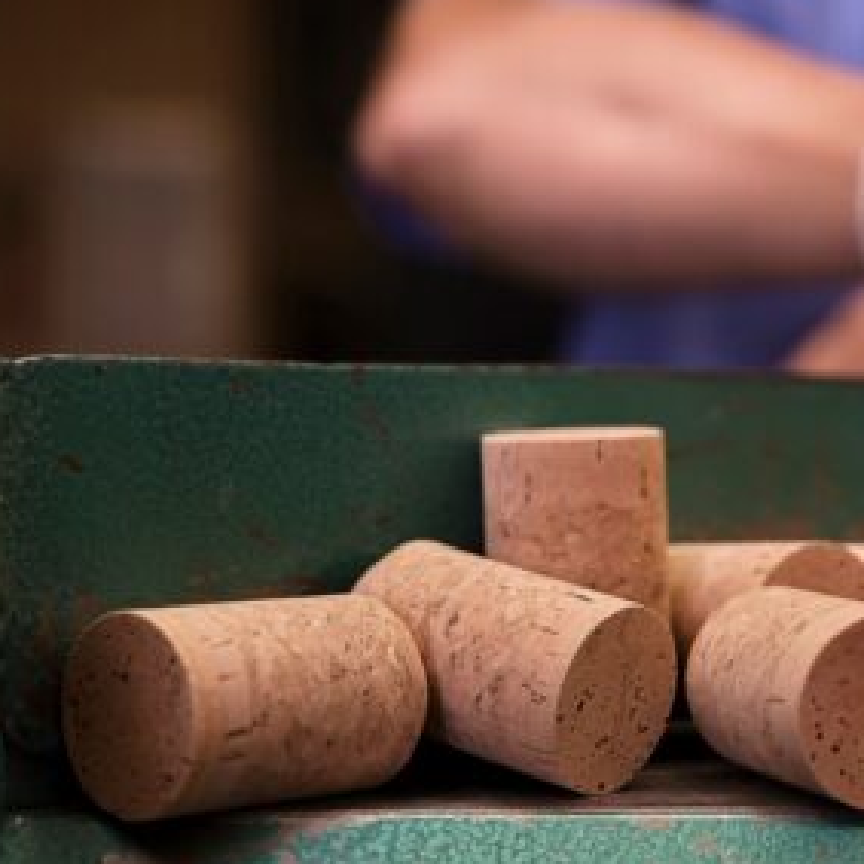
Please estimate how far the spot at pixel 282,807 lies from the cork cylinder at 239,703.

1.5 cm.

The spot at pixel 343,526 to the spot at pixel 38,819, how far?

5.3 cm.

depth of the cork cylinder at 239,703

37.4 cm.

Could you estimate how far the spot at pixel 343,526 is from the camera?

40.6 cm.

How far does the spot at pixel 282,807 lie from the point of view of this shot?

38.1 cm.

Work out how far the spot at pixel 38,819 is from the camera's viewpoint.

37.9 cm.

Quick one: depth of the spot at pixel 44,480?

38.5 cm.

